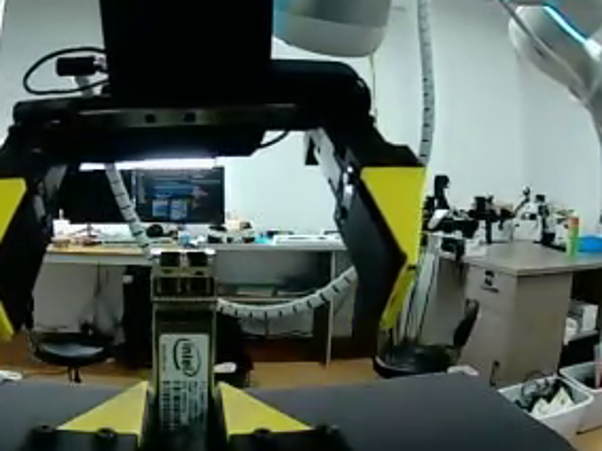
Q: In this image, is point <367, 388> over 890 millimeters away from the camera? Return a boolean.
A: false
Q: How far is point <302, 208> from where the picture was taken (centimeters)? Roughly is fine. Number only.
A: 294
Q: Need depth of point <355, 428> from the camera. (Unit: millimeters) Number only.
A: 472
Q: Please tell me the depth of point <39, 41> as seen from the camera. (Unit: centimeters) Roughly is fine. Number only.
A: 252
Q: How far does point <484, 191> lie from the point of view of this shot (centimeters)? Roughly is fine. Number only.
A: 309
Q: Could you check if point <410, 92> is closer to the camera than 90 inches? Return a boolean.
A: false
